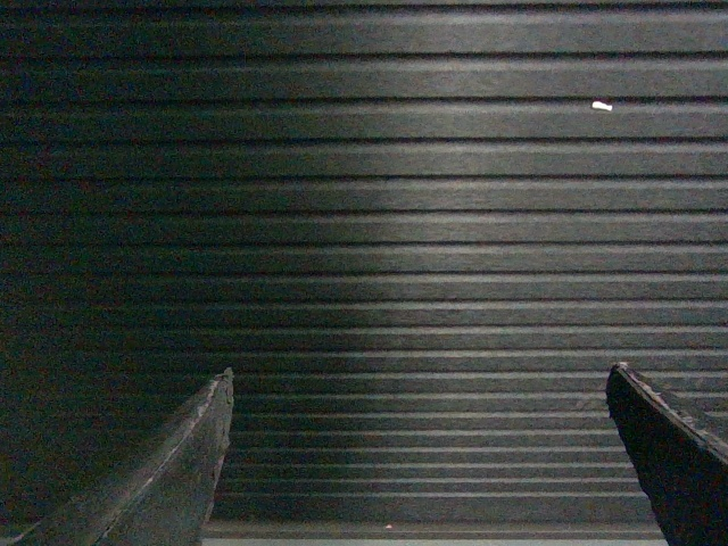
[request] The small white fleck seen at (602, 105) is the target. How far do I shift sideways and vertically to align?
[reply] 11.9 cm right / 2.7 cm up
